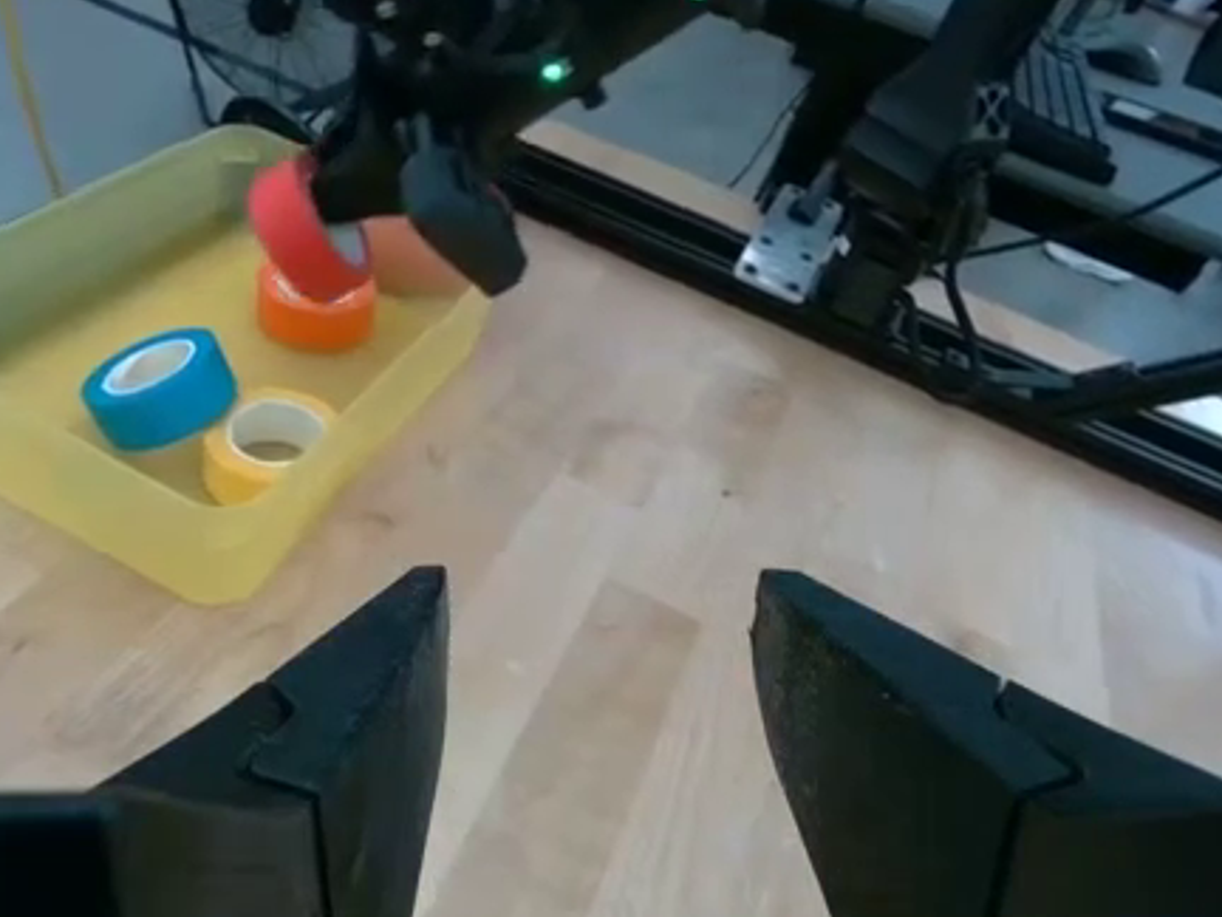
Edge to edge, how wide is the blue tape roll located at 154,383, in centimetres?

5.8 cm

What's the z-distance of the yellow roll located at 270,442 from the camera, in centimetres?

41.5 cm

